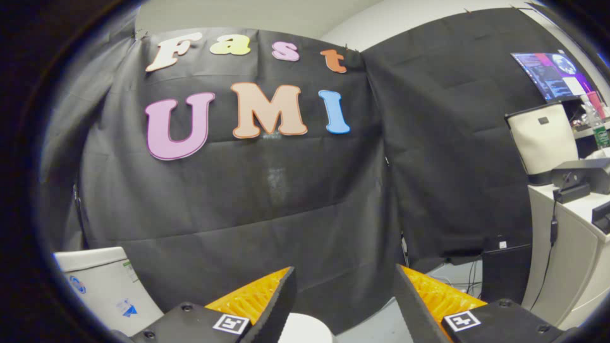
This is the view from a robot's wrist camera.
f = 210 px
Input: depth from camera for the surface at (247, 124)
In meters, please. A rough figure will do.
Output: 0.81 m
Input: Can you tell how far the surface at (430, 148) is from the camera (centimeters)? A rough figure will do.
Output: 99 cm
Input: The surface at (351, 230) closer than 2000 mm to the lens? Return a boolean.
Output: true
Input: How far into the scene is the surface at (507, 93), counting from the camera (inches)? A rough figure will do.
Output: 24 in
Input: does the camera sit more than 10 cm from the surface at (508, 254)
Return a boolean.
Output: true
